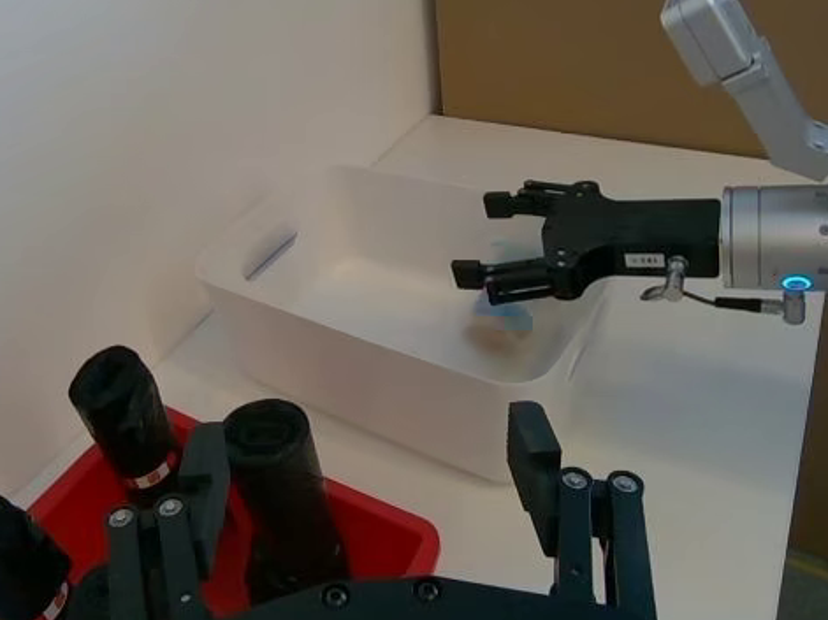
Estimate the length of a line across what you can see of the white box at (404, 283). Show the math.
Actual span: about 21.4 cm
Endpoints: (348, 419), (446, 184)
Span in pixels = sqrt((446 - 348)^2 + (419 - 184)^2) = 255 px
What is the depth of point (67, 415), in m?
0.562
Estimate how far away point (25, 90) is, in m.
0.481
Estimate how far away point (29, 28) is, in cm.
47.5
